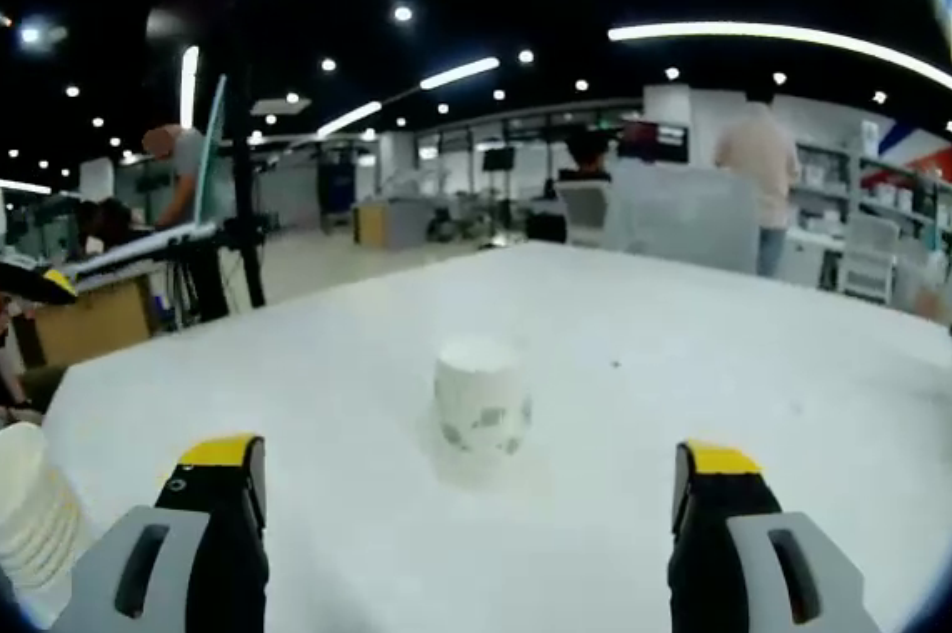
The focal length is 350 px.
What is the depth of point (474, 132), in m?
5.489
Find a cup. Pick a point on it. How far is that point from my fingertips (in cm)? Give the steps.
Where the fingertips would meet: pixel (494, 432), depth: about 12.8 cm
Cup: pixel (479, 387), depth: about 17.7 cm
Ahead = object depth - fingertip depth = 17.7 - 12.8 = 4.9 cm
Right of the fingertips: about -0.4 cm
Down from the fingertips: about -0.5 cm
Distance = sqrt(ahead^2 + right^2 + down^2) = sqrt(4.9^2 + (-0.4)^2 + (-0.5)^2) = 4.9 cm
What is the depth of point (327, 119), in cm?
543.4
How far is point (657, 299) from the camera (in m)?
0.525
